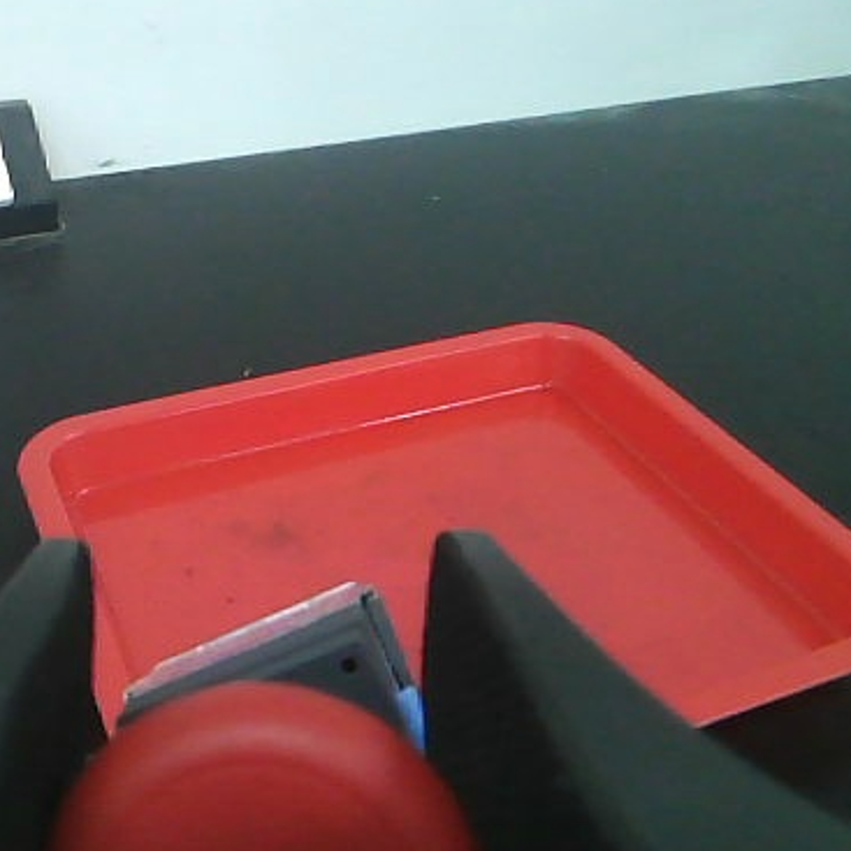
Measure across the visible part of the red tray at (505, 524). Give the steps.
Real span ≈ 35.2 cm
Endpoints: (38, 526), (838, 523)
Span in the image = √((838 - 38)² + (526 - 523)²) = 800 px
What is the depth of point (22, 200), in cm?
80.2
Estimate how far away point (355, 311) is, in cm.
73.0
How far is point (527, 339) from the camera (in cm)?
64.5
